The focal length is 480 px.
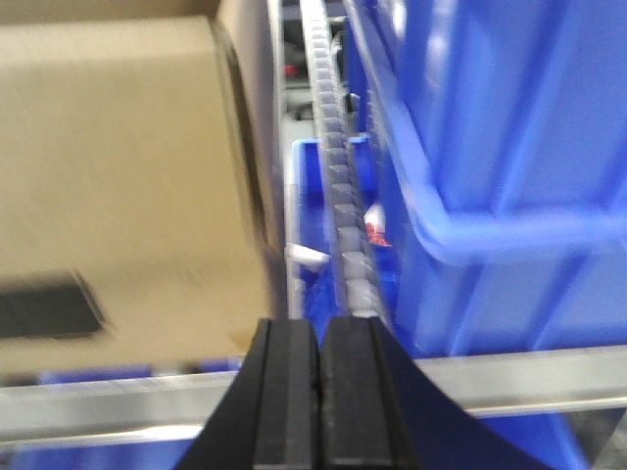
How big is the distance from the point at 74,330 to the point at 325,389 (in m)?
0.328

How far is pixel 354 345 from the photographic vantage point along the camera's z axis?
0.322 ft

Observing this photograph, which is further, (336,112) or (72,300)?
(336,112)

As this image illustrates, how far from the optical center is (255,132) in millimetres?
265

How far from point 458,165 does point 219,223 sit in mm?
141

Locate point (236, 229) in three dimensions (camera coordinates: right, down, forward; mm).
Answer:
(-46, 7, 292)

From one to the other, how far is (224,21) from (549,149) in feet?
0.586

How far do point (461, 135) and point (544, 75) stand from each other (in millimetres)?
50

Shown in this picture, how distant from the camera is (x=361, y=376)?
90mm

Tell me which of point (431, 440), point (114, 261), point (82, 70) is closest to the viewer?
point (431, 440)

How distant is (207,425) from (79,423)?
414 mm

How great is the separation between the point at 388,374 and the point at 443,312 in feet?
0.924

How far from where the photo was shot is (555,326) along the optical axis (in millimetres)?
374

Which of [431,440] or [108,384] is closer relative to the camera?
[431,440]

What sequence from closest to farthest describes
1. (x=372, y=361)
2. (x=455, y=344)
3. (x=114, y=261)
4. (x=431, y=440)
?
(x=431, y=440) → (x=372, y=361) → (x=114, y=261) → (x=455, y=344)

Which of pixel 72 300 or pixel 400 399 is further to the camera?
pixel 72 300

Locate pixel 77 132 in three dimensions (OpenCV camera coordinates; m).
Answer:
(-0.117, -0.042, 0.245)

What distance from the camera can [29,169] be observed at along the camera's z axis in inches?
10.29

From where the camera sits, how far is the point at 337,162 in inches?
22.86

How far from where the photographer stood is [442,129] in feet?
0.940

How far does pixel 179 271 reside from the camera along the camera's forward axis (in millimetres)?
319

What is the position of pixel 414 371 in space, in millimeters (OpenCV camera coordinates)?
(18, 28, 88)

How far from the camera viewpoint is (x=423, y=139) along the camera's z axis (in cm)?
34.4
